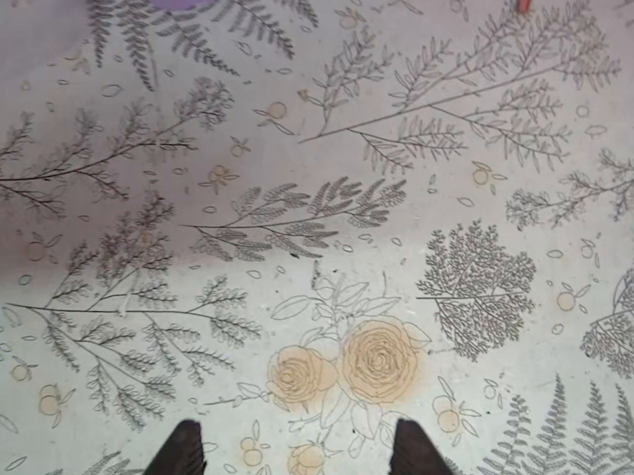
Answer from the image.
- estimated depth of the surface at (264, 393) (inches): 8.6
- the surface at (39, 352) to the surface at (264, 393) straight line (inches): 4.4
- the surface at (39, 352) depth (from camera) (inches): 8.3
- the surface at (583, 205) depth value (inches): 8.9
- Euclidean the surface at (336, 202)–the surface at (50, 27) (inches): 6.5
- the surface at (50, 27) z distance from camera (inches): 8.0
- Distance (the surface at (591, 252), the surface at (547, 456)) (inches): 3.8
- the surface at (336, 202) range from camera (inches): 8.6
